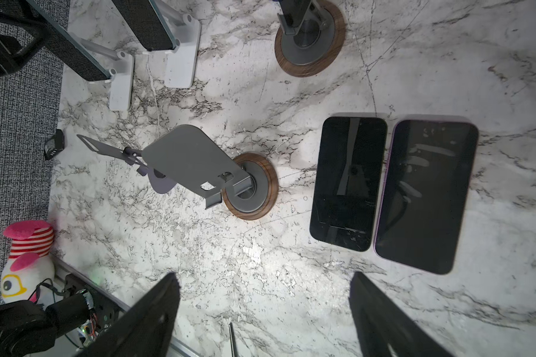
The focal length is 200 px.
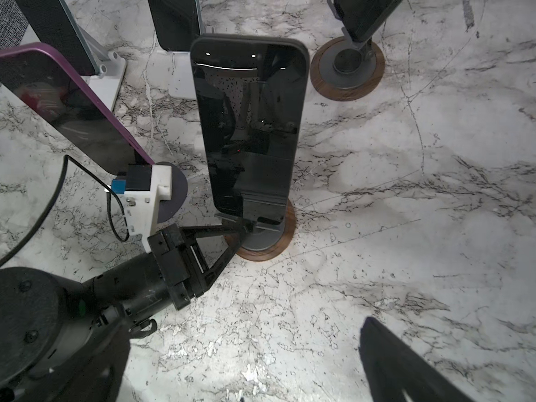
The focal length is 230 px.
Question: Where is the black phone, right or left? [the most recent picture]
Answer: left

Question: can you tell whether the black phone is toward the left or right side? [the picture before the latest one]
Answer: right

